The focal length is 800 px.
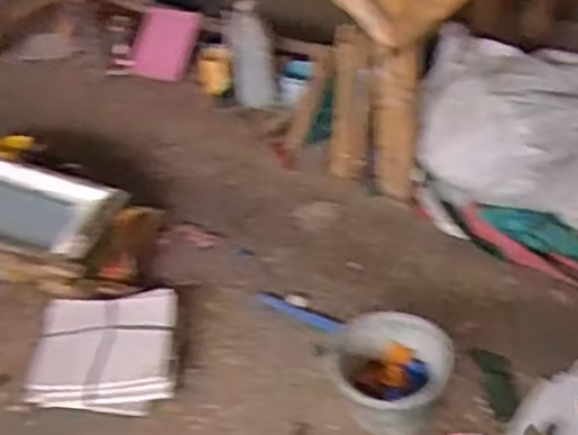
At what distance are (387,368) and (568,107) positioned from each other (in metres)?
0.810

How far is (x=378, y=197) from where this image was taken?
2244 millimetres

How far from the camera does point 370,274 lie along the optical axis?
2.041m

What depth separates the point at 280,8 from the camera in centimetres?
262.8

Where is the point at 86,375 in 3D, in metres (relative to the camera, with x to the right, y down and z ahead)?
(-0.422, 0.332, 1.710)

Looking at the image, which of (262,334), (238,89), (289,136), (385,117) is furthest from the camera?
(238,89)

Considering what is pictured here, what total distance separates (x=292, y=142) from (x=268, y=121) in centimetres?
20.0

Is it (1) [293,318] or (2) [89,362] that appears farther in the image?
(1) [293,318]

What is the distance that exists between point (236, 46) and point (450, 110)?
87.1cm

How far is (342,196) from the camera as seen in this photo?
227.5cm

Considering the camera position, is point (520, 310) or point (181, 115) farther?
point (181, 115)

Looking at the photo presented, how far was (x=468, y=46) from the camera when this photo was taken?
83.93 inches

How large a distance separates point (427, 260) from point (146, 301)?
724mm

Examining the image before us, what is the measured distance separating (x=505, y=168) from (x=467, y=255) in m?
0.249

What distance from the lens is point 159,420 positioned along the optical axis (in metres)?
1.652

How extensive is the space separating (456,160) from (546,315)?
46.8 cm

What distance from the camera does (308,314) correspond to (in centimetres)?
193.8

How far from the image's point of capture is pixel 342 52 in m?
2.033

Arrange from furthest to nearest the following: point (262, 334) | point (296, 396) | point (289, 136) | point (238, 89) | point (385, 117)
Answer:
point (238, 89)
point (289, 136)
point (385, 117)
point (262, 334)
point (296, 396)

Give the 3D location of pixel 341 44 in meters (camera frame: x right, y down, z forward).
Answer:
(0.135, -0.441, 2.034)

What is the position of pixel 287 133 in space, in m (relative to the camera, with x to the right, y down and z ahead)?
(-0.003, -0.251, 2.393)

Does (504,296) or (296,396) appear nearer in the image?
(296,396)

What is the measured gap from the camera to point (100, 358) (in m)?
1.736
